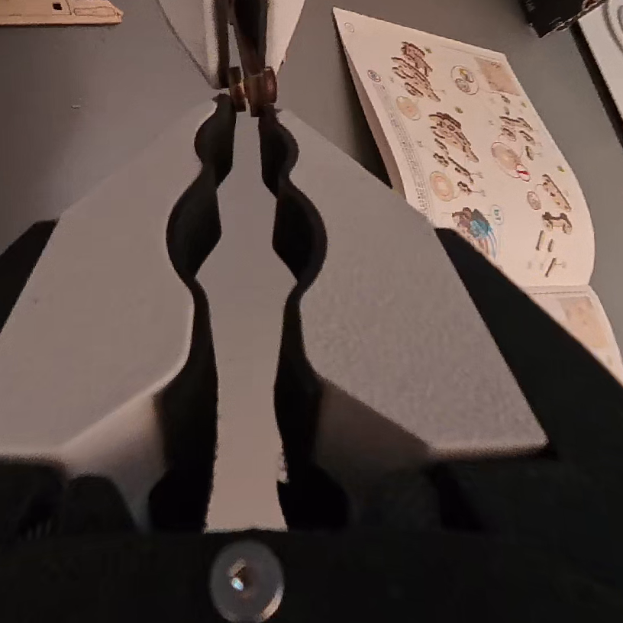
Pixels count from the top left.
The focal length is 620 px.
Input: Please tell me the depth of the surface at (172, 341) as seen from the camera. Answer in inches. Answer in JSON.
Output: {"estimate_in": 3.1}
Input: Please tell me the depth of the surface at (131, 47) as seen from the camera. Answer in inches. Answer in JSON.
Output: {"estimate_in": 8.8}
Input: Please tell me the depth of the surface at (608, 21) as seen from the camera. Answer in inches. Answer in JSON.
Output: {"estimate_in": 18.8}
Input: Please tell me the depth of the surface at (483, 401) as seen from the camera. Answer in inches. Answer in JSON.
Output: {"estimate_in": 3.0}
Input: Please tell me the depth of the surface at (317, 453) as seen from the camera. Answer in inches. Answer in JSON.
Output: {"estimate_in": 3.3}
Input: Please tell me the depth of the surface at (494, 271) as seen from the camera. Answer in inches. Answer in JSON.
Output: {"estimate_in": 3.5}
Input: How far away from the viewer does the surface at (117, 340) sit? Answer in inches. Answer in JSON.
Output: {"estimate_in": 3.0}
